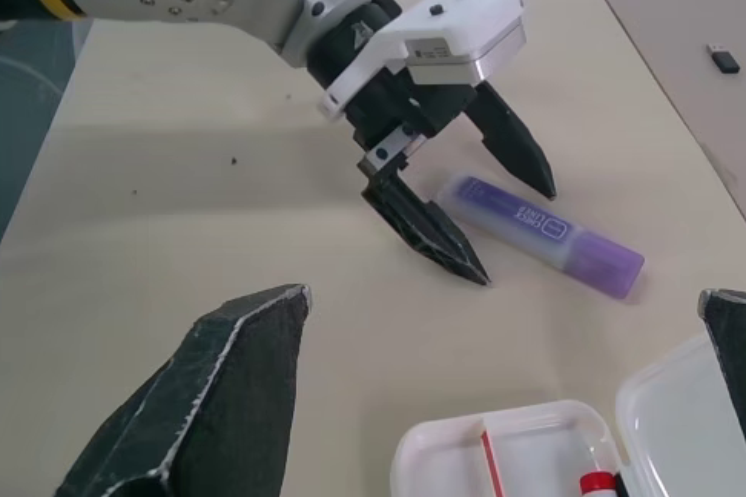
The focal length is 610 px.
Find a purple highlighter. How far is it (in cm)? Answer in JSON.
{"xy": [565, 246], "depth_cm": 30.6}
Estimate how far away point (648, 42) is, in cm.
47.1
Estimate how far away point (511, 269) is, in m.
0.311
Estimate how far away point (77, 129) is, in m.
0.347
